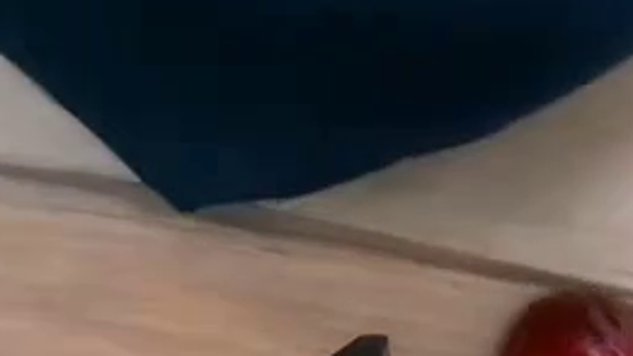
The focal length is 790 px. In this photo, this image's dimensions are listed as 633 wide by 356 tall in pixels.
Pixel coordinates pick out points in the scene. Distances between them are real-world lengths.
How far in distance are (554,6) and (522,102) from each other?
0.048ft

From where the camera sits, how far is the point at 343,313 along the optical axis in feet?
0.367

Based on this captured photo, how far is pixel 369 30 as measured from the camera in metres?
0.083

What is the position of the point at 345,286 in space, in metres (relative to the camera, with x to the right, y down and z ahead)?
(0.004, 0.015, 0.110)

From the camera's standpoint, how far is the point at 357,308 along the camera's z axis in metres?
0.111

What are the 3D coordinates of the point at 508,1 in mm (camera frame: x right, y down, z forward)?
(19, -18, 78)

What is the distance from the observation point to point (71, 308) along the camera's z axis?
0.396 ft

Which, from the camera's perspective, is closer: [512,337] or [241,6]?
[241,6]

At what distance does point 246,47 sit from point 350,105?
0.013m

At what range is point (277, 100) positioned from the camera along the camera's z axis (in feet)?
0.300

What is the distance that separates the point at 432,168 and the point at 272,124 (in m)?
0.021

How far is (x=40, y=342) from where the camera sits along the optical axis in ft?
0.408

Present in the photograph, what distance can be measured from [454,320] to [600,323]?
21mm

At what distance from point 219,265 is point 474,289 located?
35 mm

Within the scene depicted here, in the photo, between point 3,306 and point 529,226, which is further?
point 3,306

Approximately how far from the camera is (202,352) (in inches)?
4.71

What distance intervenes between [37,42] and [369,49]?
0.036 metres

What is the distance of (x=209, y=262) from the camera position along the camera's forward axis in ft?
0.370

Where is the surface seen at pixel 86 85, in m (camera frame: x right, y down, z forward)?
(-0.025, -0.010, 0.095)

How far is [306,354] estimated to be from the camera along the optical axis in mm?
116
